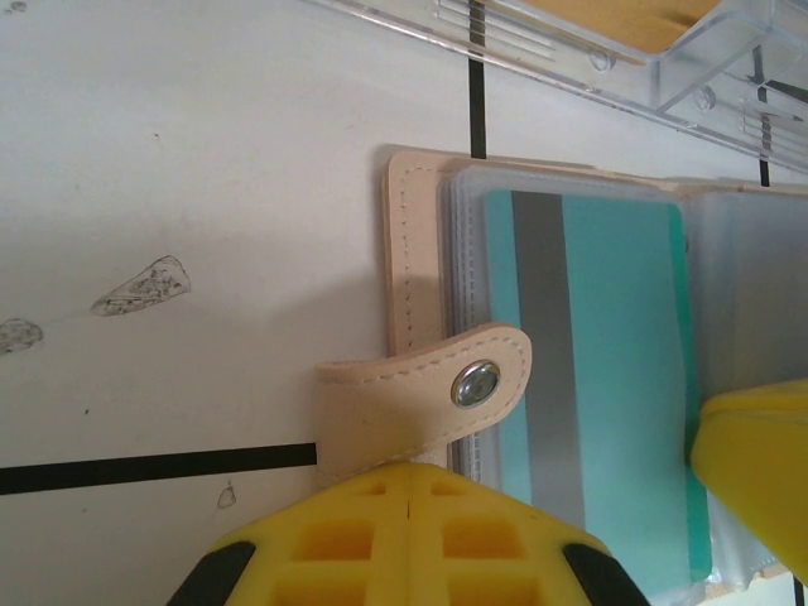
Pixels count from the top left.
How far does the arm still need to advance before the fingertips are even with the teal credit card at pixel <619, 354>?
Approximately 2 centimeters.
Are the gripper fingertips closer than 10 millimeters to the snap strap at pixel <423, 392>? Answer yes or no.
no
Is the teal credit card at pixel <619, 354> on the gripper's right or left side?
Easy: right.
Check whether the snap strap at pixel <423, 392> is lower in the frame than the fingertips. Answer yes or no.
No.
